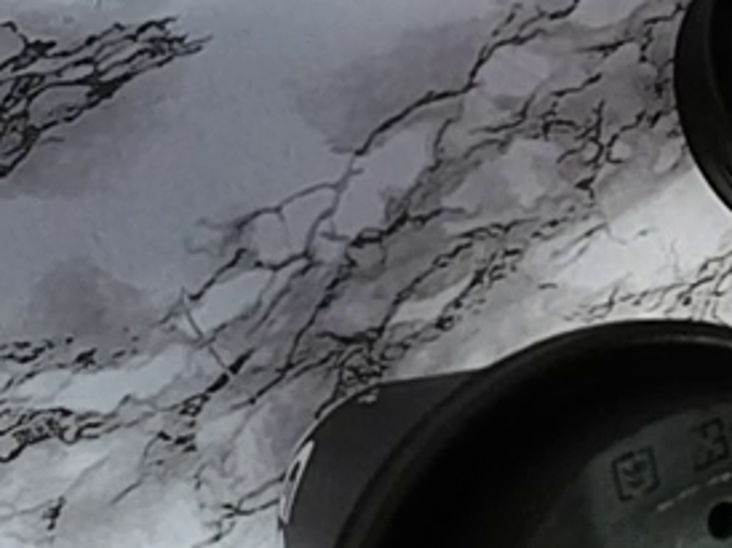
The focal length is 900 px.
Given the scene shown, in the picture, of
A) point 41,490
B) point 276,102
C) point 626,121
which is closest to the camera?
point 41,490

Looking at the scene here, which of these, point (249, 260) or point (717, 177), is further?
point (717, 177)

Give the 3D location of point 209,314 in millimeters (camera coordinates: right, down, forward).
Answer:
(-36, 9, 205)

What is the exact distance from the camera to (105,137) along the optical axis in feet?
0.659

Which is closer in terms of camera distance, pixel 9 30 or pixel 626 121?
pixel 9 30

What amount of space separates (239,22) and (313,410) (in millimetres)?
94

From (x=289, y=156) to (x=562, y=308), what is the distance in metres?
0.080

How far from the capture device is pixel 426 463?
10.3 cm

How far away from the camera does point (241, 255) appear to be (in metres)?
0.208

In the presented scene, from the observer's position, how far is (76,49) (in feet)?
0.655

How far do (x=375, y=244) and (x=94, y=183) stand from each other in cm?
6.8

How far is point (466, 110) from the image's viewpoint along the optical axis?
8.89 inches

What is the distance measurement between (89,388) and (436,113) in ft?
0.352

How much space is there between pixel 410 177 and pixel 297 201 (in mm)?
29

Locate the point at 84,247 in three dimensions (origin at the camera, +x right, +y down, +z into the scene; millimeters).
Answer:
(-64, -5, 198)

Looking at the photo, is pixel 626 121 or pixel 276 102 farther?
pixel 626 121

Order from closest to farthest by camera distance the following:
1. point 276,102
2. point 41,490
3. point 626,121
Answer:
1. point 41,490
2. point 276,102
3. point 626,121

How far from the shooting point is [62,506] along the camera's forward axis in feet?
0.633

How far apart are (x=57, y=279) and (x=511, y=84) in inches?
4.88

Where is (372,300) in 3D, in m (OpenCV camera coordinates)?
(0.002, 0.006, 0.216)

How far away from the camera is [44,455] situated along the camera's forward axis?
0.192 meters

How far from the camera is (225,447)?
204 mm

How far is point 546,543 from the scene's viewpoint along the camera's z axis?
9.2 centimetres
